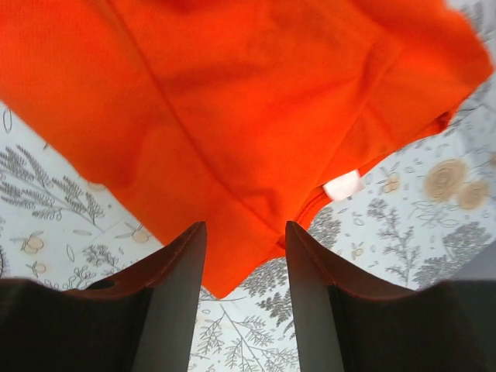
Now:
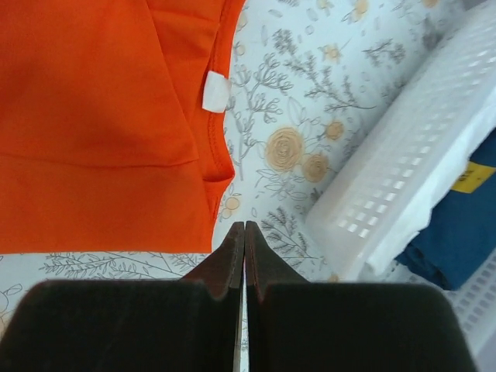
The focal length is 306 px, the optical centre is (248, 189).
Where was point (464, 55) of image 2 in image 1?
out of view
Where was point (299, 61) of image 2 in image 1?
out of view
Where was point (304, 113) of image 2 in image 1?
out of view
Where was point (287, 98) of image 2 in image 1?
out of view
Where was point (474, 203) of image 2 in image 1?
out of view
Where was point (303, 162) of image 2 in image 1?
out of view
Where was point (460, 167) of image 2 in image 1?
out of view
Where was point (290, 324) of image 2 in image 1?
on the gripper
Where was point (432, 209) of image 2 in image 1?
out of view
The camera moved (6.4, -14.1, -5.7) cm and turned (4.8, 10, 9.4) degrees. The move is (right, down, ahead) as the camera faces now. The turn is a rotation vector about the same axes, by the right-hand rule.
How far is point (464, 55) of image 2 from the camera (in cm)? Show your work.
Same point in image 1: out of view, so can't triangulate
Estimated depth ≈ 24.8 cm
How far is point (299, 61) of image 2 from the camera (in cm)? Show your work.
Same point in image 1: out of view, so can't triangulate
Estimated depth ≈ 24.8 cm
